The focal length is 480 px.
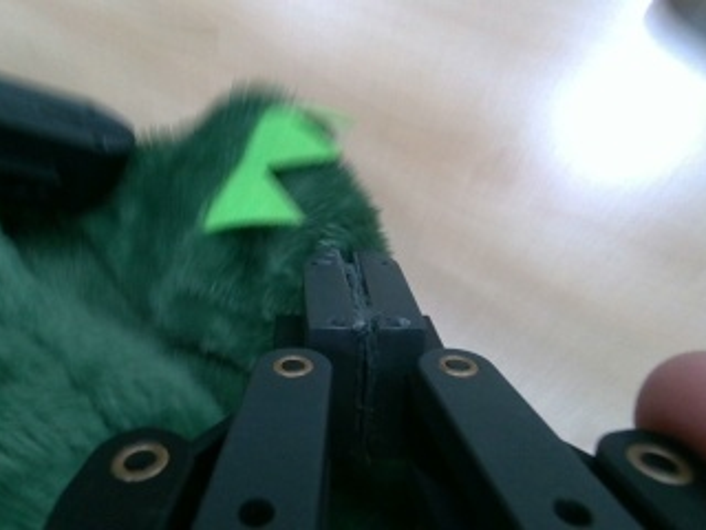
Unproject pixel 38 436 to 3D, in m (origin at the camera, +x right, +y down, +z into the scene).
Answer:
(-0.048, 0.026, 0.069)

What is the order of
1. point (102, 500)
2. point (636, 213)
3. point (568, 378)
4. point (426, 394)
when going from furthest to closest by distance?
1. point (636, 213)
2. point (568, 378)
3. point (426, 394)
4. point (102, 500)

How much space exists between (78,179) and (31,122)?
1.4 cm

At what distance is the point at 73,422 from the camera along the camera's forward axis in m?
0.072

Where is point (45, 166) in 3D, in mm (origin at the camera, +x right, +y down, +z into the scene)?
(-61, -19, 89)

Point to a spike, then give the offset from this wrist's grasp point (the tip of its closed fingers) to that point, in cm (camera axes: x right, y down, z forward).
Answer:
(268, 175), offset (-1.5, -2.4, -2.1)

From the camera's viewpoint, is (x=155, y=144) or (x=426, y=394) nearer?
(x=426, y=394)

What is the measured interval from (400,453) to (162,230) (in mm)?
61

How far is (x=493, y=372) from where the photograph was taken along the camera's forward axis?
69 mm

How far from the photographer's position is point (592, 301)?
12.5cm

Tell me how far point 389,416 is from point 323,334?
1.7 cm

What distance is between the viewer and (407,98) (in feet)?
0.503

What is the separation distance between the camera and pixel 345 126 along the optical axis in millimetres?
147

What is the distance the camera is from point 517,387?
4.51 inches

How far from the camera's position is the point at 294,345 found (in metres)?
0.079

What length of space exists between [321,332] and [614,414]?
3.10 inches

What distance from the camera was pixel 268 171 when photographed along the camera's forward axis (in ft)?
0.301
